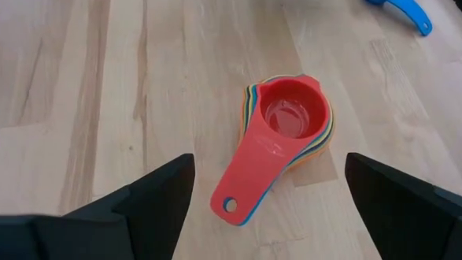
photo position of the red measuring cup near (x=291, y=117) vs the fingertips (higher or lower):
Higher
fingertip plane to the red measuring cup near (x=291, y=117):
122 mm
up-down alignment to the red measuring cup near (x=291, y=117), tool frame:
24 mm down
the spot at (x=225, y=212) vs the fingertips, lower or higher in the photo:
Lower
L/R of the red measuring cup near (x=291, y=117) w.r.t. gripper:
Right
